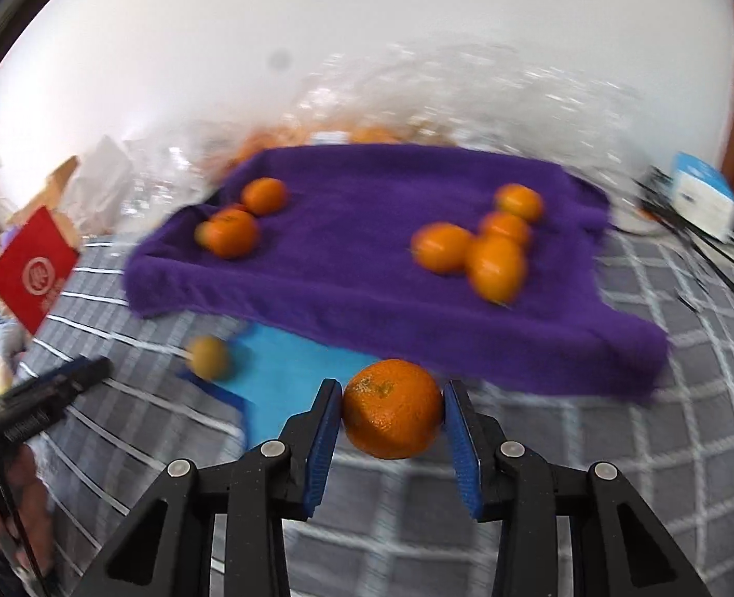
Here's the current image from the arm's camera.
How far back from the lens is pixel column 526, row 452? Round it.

3 inches.

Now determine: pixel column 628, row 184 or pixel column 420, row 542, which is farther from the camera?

Pixel column 628, row 184.

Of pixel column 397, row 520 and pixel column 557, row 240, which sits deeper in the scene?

Pixel column 557, row 240.

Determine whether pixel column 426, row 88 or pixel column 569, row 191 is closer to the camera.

Pixel column 569, row 191.

